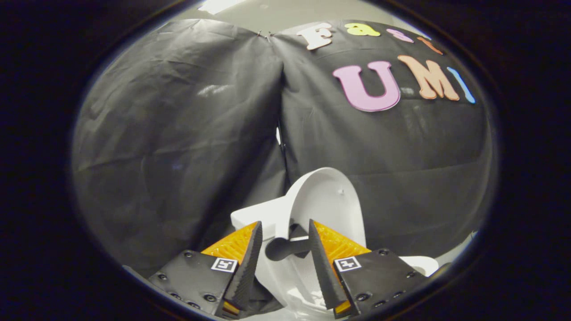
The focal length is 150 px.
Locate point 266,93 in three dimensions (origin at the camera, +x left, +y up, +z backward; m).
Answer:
(0.105, 0.389, -0.600)

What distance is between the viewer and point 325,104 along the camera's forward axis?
0.638 metres

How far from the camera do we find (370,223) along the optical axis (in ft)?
1.854

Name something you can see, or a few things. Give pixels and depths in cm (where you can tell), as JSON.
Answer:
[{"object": "white toilet", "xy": [285, 276]}, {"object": "black cloth wall", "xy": [178, 133], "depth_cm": 34.2}]

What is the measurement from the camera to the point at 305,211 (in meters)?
0.280

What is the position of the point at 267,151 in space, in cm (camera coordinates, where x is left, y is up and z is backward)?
(9.6, 7.6, -65.6)

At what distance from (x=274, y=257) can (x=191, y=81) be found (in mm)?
640

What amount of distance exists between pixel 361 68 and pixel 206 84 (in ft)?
2.297

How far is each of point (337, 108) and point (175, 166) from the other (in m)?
0.701

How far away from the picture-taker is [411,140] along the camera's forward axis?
0.450 metres

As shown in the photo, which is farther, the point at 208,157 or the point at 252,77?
the point at 252,77

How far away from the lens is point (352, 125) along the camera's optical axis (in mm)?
588

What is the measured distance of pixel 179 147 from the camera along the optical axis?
1.128 ft

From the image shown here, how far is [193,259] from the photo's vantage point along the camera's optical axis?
0.057 meters

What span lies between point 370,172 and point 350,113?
32.1 centimetres

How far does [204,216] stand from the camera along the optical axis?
0.379m

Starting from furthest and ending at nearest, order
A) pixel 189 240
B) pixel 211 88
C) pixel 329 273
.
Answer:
pixel 211 88
pixel 189 240
pixel 329 273

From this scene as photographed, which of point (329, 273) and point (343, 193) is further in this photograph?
point (343, 193)
